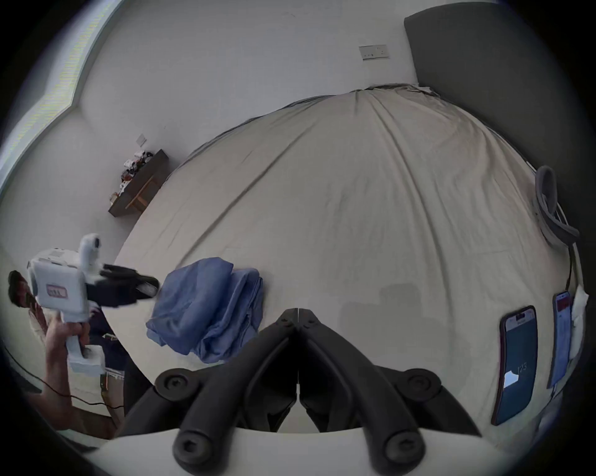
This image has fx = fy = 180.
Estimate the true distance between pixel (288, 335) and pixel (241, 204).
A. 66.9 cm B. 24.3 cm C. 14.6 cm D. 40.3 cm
D. 40.3 cm
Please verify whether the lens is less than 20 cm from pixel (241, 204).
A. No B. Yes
A. No
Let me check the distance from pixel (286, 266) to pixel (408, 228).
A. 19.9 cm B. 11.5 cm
A. 19.9 cm
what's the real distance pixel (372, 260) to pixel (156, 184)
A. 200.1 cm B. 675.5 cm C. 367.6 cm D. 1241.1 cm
A. 200.1 cm
